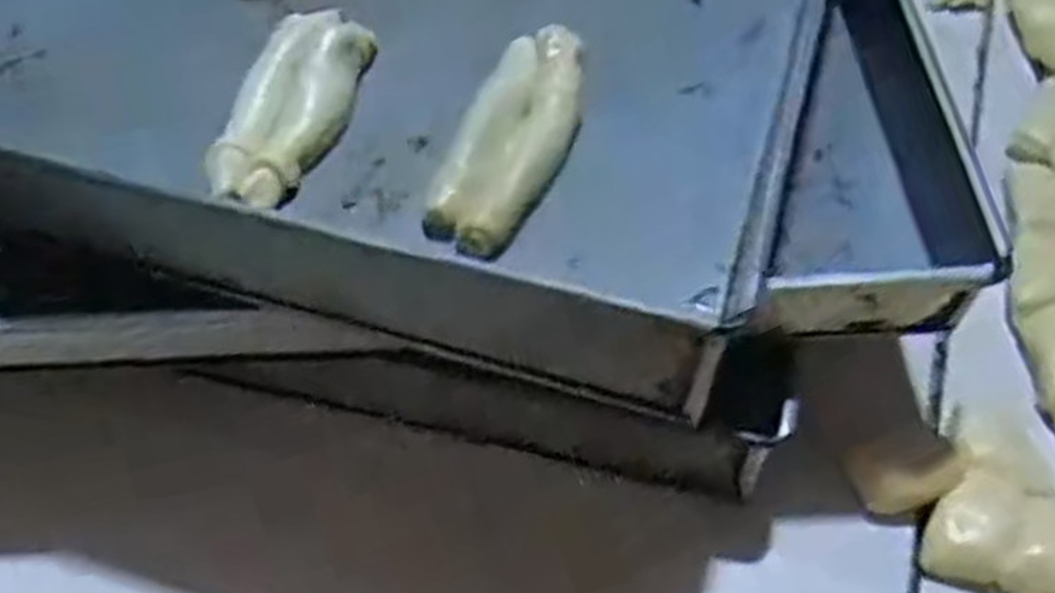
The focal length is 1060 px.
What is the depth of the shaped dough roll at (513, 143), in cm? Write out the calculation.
Opposite edges: (567, 28), (460, 251)
Actual span ≈ 9.6 cm
Span in pixels = sqrt((567 - 460)^2 + (251 - 28)^2) = 247 px
Distance = focal length * actual span / span in pixels = 1060 * 9.6 / 247 = 41.2 cm
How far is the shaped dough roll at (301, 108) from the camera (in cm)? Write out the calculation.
Opposite edges: (341, 12), (243, 205)
Actual span ≈ 8.5 cm
Span in pixels = sqrt((341 - 243)^2 + (205 - 12)^2) = 216 px
Distance = focal length * actual span / span in pixels = 1060 * 8.5 / 216 = 41.7 cm
